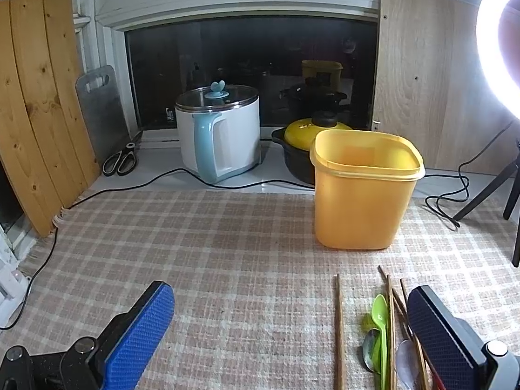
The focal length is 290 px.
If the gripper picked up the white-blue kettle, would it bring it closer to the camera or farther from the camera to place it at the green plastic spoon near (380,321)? closer
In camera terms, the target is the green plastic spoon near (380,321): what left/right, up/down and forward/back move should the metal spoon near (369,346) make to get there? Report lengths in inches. 0.6 inches to the right, then 0.9 inches up, then 0.7 inches forward
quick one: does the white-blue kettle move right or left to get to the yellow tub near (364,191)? right
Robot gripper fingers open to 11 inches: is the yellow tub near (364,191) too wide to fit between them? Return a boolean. false
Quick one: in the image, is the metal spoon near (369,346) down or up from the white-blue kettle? down
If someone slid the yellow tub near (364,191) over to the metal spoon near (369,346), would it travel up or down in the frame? down
